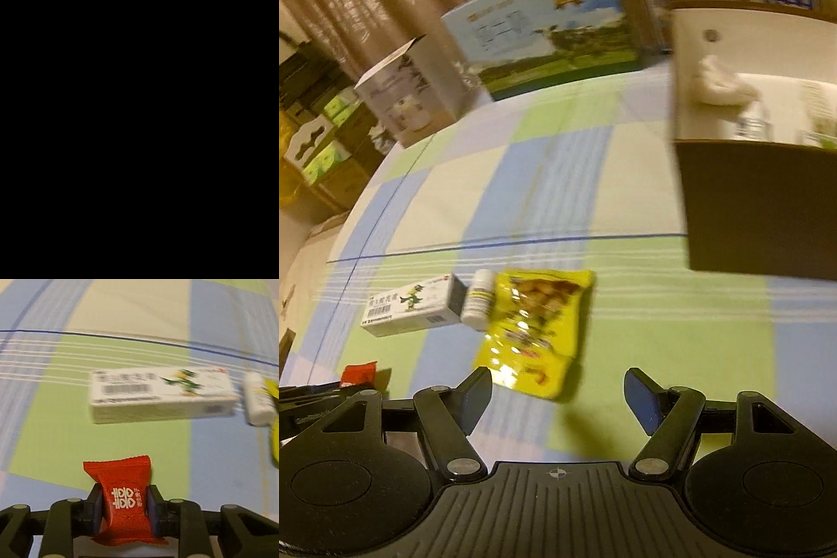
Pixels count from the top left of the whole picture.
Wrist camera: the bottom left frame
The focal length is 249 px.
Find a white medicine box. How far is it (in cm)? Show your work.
Position in the image: (159, 395)
Edges: (162, 366), (165, 420)
Size in the image = √((165 − 162)² + (420 − 366)²) = 54 px
Physical size ≈ 4.7 cm
Distance = focal length × physical size / size in the image = 249 × 4.7 / 54 = 21.7 cm
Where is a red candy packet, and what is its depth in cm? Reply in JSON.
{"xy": [122, 485], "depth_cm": 14.3}
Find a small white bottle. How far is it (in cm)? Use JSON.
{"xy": [257, 400], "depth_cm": 20.2}
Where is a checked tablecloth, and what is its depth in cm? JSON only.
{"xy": [33, 405], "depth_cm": 22.3}
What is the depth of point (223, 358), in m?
0.26
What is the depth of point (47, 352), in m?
0.26
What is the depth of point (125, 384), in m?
0.20
